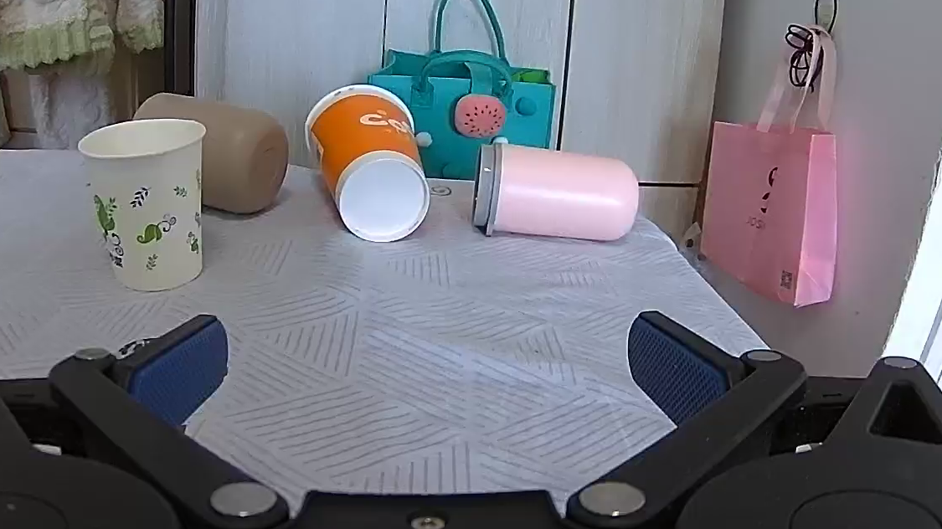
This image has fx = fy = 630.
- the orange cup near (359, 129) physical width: 2.6 in
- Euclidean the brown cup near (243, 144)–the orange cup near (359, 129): 3.2 in
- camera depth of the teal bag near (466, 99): 37.1 in
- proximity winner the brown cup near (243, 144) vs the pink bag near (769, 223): The brown cup
